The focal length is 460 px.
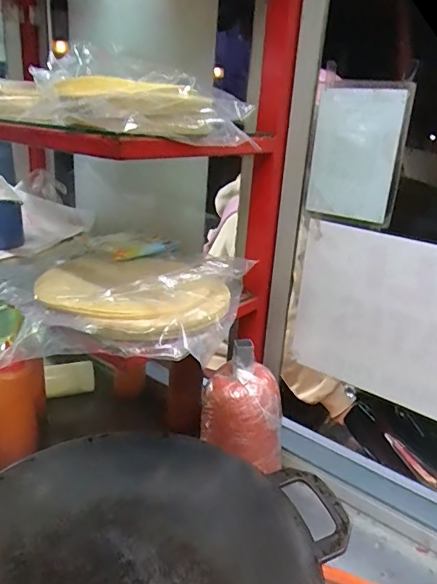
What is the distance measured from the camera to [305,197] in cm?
61.8

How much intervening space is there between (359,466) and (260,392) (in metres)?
0.278

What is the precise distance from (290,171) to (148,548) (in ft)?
1.537

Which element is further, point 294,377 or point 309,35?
point 294,377

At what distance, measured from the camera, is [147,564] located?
0.413 meters

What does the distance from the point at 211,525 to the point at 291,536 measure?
0.253ft

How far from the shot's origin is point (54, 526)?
43.6cm

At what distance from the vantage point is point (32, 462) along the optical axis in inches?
19.66

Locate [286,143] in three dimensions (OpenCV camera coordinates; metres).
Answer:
(0.089, -0.195, 0.610)

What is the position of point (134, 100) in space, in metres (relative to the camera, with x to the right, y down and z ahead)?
(-0.072, -0.165, 0.399)

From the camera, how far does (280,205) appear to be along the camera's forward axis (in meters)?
0.642

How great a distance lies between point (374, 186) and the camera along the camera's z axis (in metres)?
0.557

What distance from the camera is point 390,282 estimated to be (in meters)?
0.566

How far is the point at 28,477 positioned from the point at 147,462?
0.408 ft

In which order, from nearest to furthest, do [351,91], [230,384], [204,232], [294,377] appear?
[351,91] < [230,384] < [294,377] < [204,232]

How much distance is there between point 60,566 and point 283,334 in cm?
40.8

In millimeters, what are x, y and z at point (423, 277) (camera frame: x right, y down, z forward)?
(239, -17, 539)

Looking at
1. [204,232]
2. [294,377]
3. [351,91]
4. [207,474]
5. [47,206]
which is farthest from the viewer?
[204,232]

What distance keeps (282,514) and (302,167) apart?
0.417 metres

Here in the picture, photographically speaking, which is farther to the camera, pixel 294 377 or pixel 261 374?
pixel 294 377

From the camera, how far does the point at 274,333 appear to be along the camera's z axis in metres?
0.693

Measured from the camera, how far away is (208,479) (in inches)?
19.64

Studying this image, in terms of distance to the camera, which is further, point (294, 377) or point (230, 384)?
point (294, 377)
